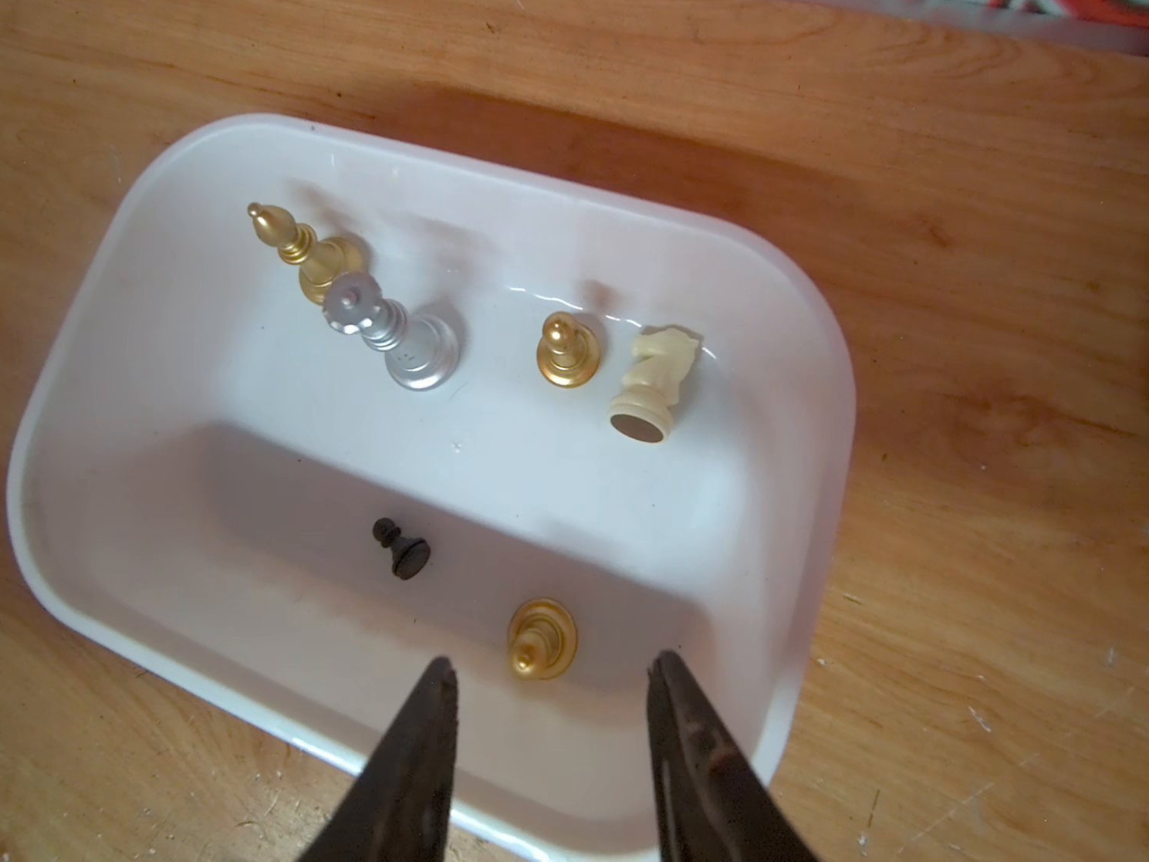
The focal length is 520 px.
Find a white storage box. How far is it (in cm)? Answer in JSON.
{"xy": [71, 383], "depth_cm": 17.9}
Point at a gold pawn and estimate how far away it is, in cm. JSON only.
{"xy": [566, 353], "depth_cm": 20.1}
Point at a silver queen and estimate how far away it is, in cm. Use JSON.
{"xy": [394, 332], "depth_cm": 18.0}
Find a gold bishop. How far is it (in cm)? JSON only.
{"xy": [303, 248], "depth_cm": 20.6}
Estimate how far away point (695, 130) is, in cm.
23.4
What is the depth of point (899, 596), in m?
0.186
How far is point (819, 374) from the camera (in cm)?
14.5
